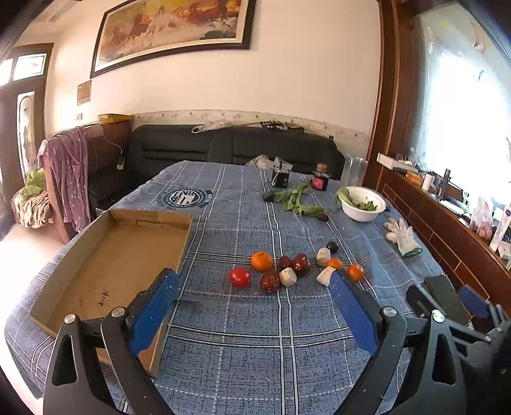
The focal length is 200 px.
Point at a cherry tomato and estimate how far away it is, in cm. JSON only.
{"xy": [238, 277], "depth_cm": 27.3}
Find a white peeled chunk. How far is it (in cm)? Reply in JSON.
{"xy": [323, 277], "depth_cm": 29.0}
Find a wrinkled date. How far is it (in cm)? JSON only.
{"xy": [270, 281], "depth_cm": 27.0}
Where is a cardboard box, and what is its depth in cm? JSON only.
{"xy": [119, 255], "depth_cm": 28.7}
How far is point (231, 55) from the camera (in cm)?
126.7
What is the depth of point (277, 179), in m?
0.631
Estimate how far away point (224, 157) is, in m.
1.404
